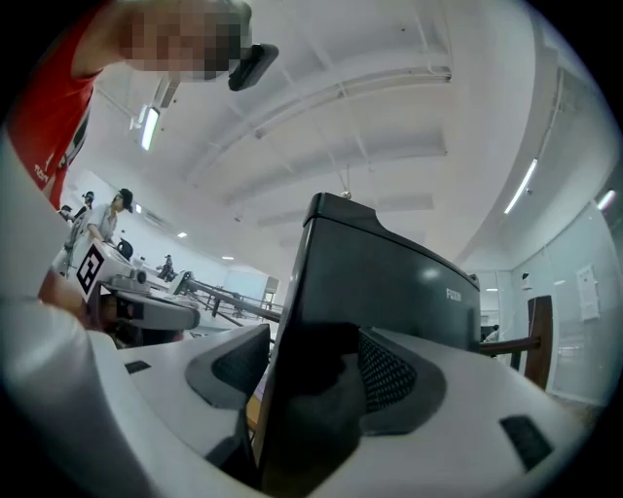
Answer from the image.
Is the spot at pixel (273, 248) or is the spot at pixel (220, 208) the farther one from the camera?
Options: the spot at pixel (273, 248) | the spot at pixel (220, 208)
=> the spot at pixel (273, 248)
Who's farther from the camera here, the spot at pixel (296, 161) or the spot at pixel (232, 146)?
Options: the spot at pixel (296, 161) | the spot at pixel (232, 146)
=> the spot at pixel (296, 161)
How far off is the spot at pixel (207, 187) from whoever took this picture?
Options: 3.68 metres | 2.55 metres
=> 3.68 metres
